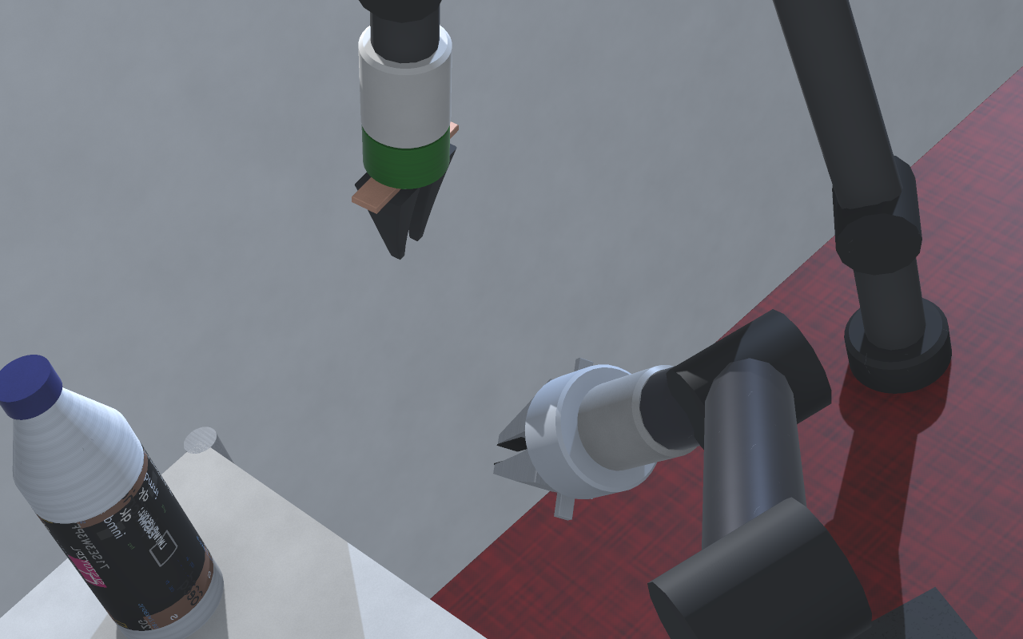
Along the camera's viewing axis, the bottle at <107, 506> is 2.9 feet out.
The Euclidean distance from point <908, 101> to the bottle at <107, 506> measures 4.2 feet.
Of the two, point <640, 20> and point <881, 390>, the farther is point <640, 20>.
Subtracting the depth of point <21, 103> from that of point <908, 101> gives 2.3 feet.
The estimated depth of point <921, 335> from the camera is 4.4 feet.
